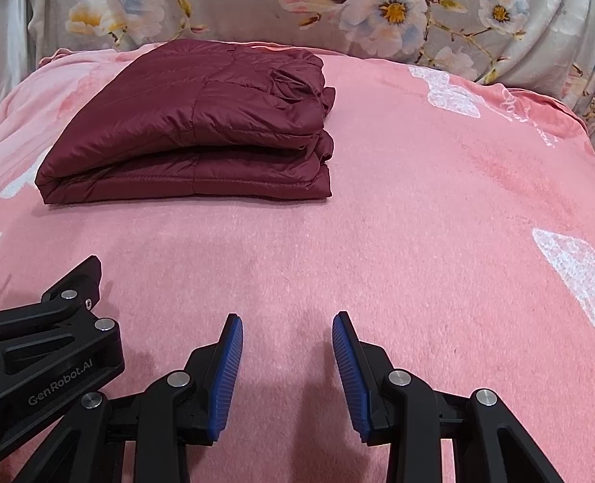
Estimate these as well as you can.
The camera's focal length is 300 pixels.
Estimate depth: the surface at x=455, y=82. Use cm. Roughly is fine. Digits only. 56
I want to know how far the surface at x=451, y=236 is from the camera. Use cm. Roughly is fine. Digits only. 19
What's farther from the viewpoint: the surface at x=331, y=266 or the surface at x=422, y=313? surface at x=331, y=266
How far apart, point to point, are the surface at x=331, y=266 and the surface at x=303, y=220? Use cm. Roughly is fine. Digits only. 4
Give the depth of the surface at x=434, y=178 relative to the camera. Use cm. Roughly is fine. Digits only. 25
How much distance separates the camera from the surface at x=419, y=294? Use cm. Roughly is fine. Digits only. 15
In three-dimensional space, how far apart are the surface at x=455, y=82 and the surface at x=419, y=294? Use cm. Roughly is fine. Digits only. 66
